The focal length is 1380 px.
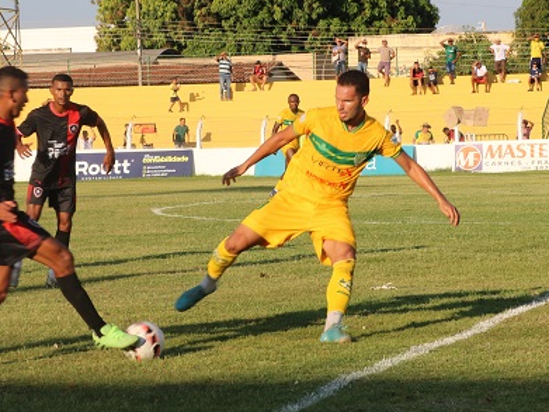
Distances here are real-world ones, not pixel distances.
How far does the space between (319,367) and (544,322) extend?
2.39 metres

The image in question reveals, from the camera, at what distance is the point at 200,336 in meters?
9.97

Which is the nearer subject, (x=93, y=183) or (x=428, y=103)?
(x=93, y=183)

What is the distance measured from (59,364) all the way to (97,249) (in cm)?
891

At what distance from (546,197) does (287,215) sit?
17.8m

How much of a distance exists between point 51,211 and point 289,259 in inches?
465

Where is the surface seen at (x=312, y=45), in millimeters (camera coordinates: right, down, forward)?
(1947, -8224, 70647)

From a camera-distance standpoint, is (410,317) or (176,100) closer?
(410,317)

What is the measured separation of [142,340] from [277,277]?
16.5ft

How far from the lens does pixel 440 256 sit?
15.5 meters

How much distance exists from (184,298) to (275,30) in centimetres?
6462

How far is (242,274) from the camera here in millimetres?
14242

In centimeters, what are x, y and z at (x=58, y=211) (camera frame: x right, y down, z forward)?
(-217, 6, 1395)

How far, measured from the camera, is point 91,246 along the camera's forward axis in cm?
1823

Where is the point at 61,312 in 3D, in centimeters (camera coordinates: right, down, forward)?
(-175, 88, 1141)

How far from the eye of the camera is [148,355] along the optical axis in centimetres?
887

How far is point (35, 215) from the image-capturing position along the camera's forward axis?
552 inches

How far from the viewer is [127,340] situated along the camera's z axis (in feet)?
28.7

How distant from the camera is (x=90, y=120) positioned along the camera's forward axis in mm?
14068

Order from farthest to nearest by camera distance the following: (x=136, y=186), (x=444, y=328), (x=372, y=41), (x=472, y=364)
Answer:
(x=372, y=41) > (x=136, y=186) > (x=444, y=328) > (x=472, y=364)

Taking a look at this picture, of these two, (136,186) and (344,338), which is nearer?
(344,338)

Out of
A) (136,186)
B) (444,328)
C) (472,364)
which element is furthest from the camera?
(136,186)

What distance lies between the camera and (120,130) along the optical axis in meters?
52.8
